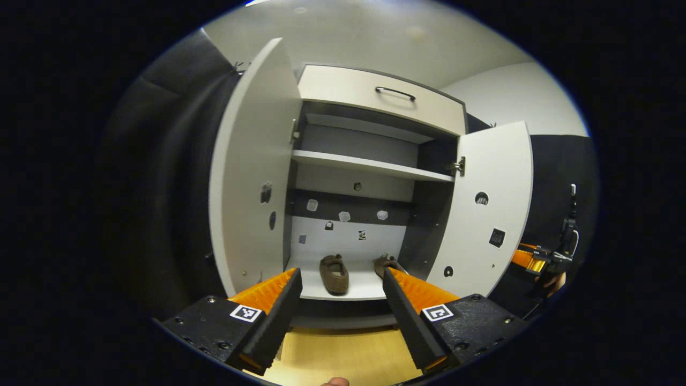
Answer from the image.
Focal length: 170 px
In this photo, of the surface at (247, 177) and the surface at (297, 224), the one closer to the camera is the surface at (247, 177).
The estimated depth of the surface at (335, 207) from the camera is 670 mm.
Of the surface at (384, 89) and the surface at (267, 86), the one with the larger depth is the surface at (384, 89).
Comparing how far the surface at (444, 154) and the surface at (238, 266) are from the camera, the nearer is the surface at (238, 266).
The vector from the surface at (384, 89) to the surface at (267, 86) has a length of 325 mm.
